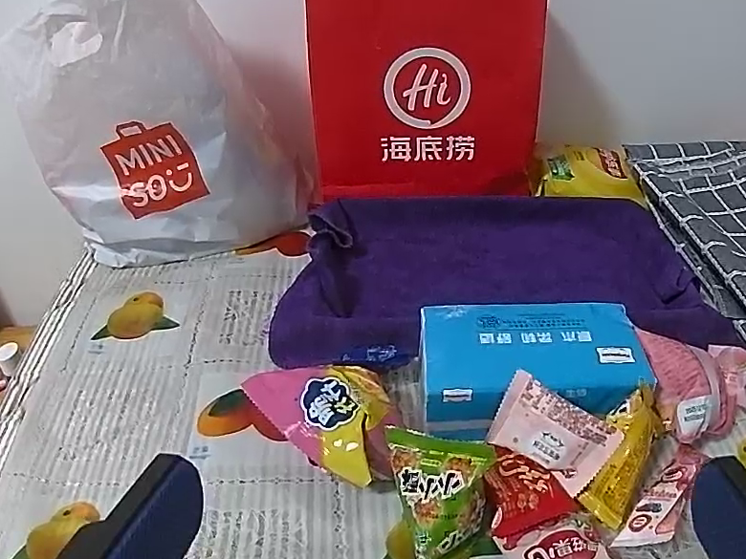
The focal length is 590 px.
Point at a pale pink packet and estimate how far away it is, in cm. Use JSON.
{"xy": [554, 438], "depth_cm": 34.9}
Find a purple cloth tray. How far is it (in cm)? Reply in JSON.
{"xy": [496, 256], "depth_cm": 58.0}
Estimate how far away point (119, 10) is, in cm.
37.6
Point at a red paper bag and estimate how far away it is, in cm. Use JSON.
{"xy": [425, 79], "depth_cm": 54.0}
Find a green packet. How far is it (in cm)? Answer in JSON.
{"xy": [439, 500], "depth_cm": 30.6}
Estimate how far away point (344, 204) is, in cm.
59.8
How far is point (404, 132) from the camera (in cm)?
57.2
